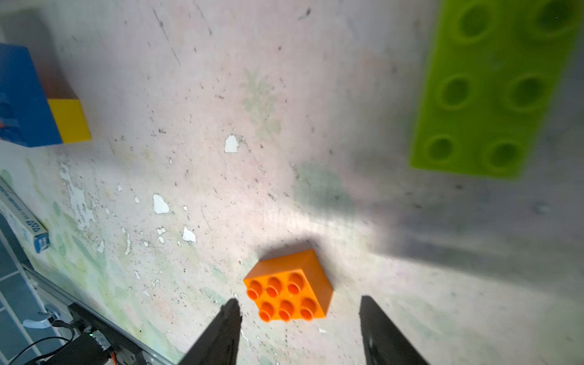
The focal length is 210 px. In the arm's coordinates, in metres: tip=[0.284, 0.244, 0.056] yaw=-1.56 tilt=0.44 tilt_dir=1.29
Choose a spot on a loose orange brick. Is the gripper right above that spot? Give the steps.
Loose orange brick: pixel (288, 285)
Where the gripper would land: (314, 268)
Gap right in the image ≈ -0.012 m
Gap up in the image ≈ -0.010 m
Image right, in the arm's axes = (cos(yaw), sin(yaw)) = (cos(-1.56), sin(-1.56)) = (0.011, -1.000)
Image up, in the arm's axes = (-sin(yaw), cos(yaw)) = (1.000, 0.011)
Move = gap right · image right + gap up · image up = -0.012 · (0.011, -1.000) + (-0.010) · (1.000, 0.011) = (-0.010, 0.012) m
Target = tip + move = (0.284, 0.244) + (-0.010, 0.012) = (0.274, 0.256) m
Distance to move = √((-0.010)² + 0.012²) = 0.016 m
Lined up (within 0.02 m)? 0.016 < 0.02, so yes
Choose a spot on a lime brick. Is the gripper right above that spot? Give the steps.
Lime brick: pixel (492, 88)
Where the gripper would land: (314, 268)
Gap right in the image ≈ 0.055 m
Gap up in the image ≈ 0.085 m
Image right, in the arm's axes = (cos(yaw), sin(yaw)) = (cos(-1.56), sin(-1.56)) = (0.011, -1.000)
Image up, in the arm's axes = (-sin(yaw), cos(yaw)) = (1.000, 0.011)
Move = gap right · image right + gap up · image up = 0.055 · (0.011, -1.000) + 0.085 · (1.000, 0.011) = (0.086, -0.054) m
Target = tip + move = (0.284, 0.244) + (0.086, -0.054) = (0.370, 0.190) m
Distance to move = √(0.086² + (-0.054)²) = 0.102 m
Lined up (within 0.02 m)? 0.102 ≥ 0.02, so no
